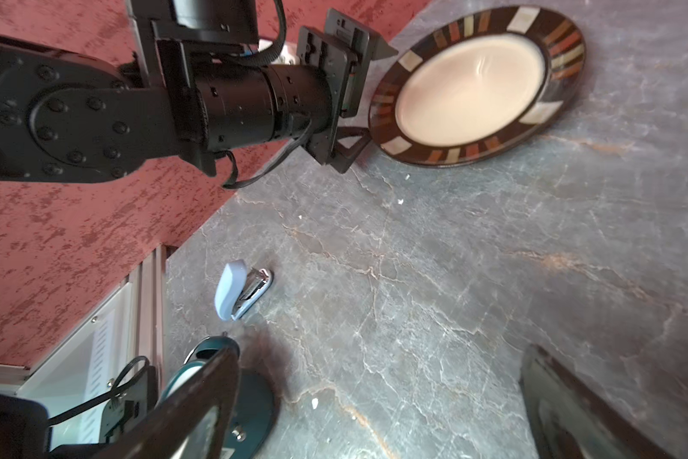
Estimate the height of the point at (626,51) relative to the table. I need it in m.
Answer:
0.000
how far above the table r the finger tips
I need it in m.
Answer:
0.134
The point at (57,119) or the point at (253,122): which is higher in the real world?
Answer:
point at (57,119)
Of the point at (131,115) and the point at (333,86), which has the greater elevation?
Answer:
point at (131,115)
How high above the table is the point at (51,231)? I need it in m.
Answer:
0.117
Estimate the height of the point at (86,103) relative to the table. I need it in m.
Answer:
0.213
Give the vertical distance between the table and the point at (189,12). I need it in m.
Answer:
0.209
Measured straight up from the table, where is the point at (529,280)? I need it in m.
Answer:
0.000
